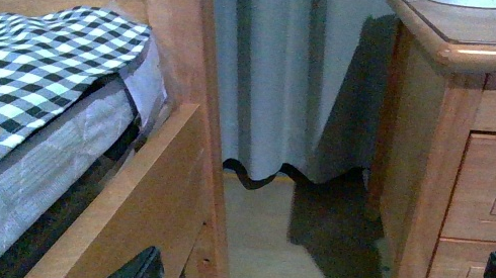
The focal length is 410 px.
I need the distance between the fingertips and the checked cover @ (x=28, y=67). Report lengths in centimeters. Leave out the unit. 27.8
